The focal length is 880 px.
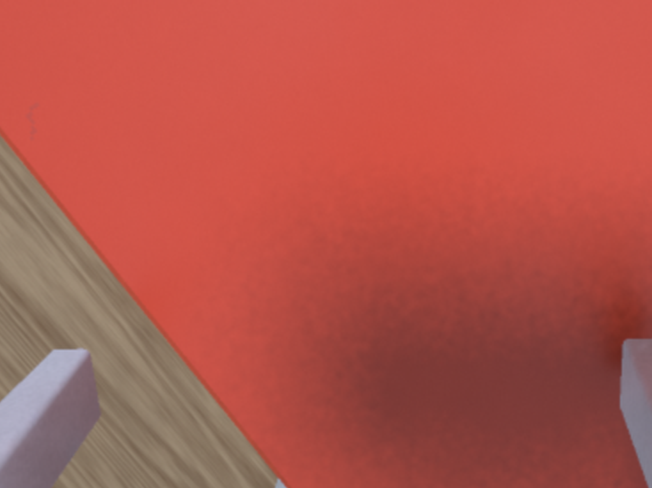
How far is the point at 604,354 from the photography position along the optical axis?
0.137m

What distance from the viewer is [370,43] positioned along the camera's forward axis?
12.4cm

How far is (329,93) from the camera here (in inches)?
5.04

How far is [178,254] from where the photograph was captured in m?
0.140

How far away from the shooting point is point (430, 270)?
0.445 feet

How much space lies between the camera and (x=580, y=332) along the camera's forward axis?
13.6cm

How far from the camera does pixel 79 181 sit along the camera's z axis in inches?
5.44
